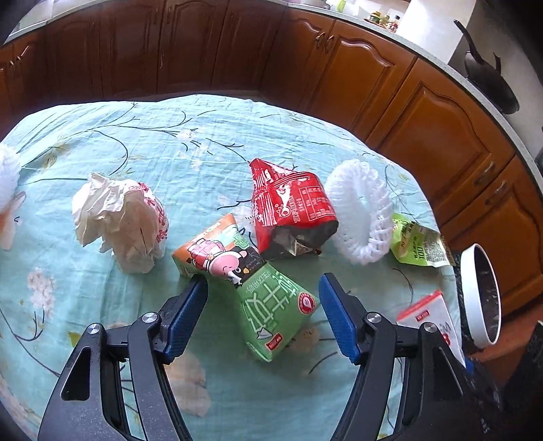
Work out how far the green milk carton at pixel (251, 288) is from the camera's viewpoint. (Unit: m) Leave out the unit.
0.099
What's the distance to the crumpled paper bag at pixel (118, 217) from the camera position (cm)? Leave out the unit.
8.7
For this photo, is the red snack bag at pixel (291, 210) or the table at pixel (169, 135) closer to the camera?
red snack bag
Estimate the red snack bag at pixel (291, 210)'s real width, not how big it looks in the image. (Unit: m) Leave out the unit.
0.053
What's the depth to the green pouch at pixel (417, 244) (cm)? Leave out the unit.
18.8
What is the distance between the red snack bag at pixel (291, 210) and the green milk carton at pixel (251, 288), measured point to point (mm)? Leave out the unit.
55
